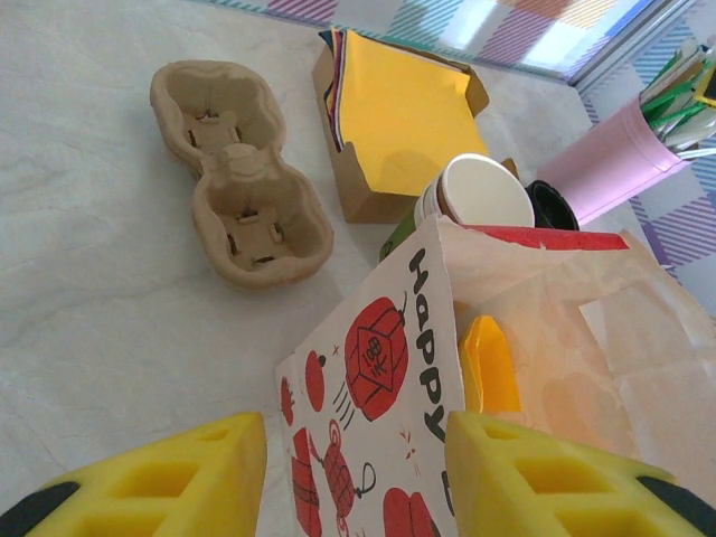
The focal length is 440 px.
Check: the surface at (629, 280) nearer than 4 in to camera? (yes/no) No
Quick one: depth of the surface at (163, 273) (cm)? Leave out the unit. 36.3
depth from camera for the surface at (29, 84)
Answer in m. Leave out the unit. 0.378
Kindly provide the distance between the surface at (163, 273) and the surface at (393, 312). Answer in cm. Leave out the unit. 24.9
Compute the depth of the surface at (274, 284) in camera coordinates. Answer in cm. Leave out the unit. 34.3
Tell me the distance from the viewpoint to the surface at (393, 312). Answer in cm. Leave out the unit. 18.4
